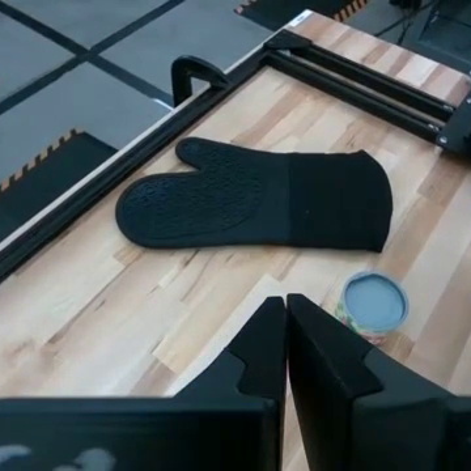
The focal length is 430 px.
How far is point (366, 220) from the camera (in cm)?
51.2
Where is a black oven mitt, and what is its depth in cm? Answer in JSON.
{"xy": [254, 202], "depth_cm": 52.7}
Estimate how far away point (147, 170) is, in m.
0.570
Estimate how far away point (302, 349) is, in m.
0.084
